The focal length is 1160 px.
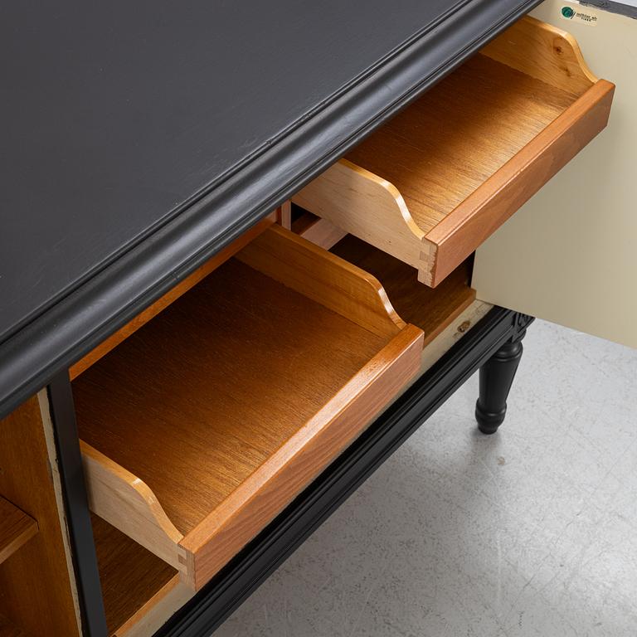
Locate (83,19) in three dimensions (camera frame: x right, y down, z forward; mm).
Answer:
(-186, -237, 915)

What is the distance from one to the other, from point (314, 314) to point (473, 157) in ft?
0.70

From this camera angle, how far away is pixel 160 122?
840 mm

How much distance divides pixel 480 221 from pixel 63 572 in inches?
17.4

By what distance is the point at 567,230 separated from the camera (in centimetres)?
127

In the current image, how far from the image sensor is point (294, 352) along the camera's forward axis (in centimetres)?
101

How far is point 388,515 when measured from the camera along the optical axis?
158cm

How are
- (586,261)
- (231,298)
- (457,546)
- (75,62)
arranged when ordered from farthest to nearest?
1. (457,546)
2. (586,261)
3. (231,298)
4. (75,62)

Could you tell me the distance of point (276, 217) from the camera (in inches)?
44.6

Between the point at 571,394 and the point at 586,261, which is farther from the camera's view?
the point at 571,394

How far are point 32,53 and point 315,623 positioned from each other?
84 centimetres

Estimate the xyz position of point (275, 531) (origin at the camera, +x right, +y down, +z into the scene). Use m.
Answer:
(-0.04, 0.21, 1.16)

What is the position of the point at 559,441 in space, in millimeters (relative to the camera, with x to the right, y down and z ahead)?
(351, 179, 1683)

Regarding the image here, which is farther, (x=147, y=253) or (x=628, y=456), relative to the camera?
(x=628, y=456)

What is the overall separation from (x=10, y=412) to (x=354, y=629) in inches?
33.7

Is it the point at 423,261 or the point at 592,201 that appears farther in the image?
the point at 592,201

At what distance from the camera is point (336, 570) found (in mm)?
1507

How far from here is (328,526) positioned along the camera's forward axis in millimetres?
1561

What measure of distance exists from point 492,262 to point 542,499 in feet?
1.41

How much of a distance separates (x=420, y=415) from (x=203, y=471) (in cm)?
48

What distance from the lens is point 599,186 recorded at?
121 centimetres

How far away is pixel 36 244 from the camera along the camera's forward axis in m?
0.75

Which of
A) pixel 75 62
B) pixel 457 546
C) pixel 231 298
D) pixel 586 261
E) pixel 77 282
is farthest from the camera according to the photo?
pixel 457 546
